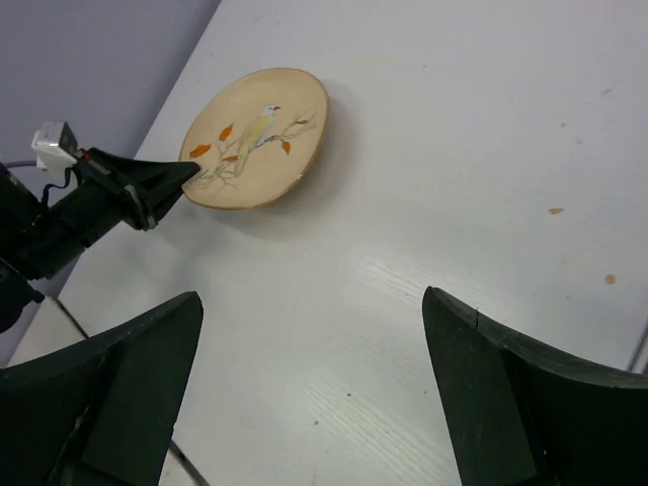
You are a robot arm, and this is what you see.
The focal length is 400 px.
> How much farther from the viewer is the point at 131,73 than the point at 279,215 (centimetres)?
18.5
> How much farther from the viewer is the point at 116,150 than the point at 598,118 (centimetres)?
36.1
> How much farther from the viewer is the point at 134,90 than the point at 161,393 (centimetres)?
56.6
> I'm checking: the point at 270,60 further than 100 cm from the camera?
No
